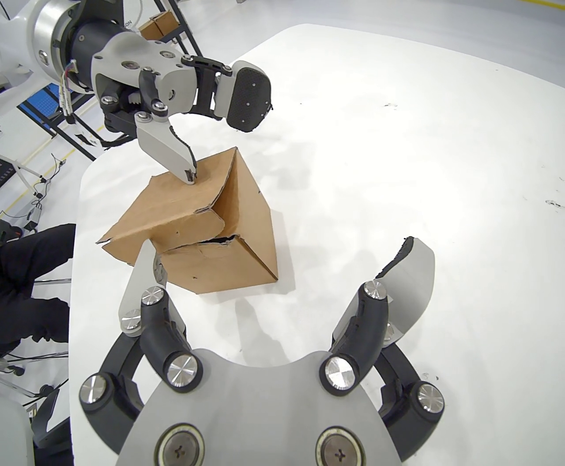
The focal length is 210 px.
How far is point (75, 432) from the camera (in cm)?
17.1
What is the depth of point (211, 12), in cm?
281.5
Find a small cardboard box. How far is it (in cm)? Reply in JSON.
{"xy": [210, 230], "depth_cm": 11.3}
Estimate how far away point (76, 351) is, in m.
0.216
